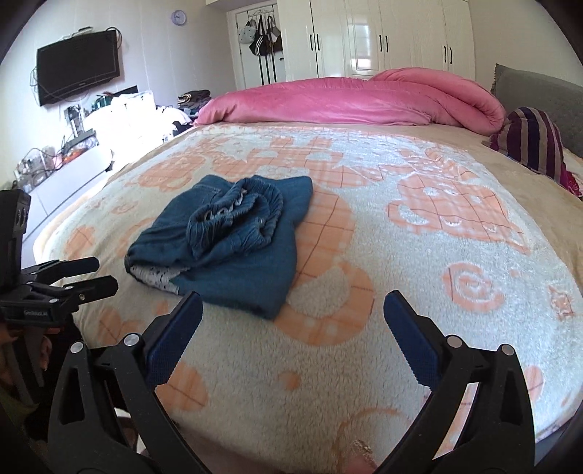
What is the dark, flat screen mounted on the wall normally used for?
It is normally used for watching programmes or displaying video.

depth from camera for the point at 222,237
around 21.6cm

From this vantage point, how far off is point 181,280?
around 18.7cm

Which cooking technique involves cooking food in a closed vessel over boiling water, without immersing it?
Steaming

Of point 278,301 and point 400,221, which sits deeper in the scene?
point 400,221

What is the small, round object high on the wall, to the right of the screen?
It appears to be a wall clock.

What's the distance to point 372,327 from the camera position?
around 16.1cm

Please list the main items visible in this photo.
Bed, dark blue garment, rolled pink bedding, pillows, cupboards, wall-mounted screen

